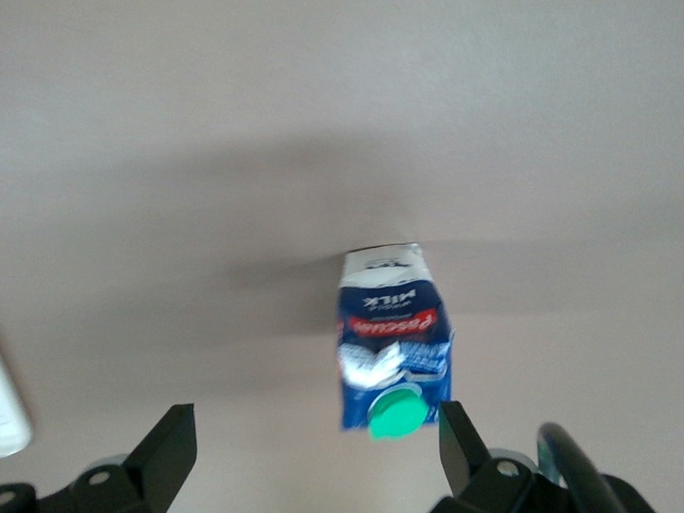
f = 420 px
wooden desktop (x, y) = not in this picture
carton pixel = (390, 342)
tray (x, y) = not in frame
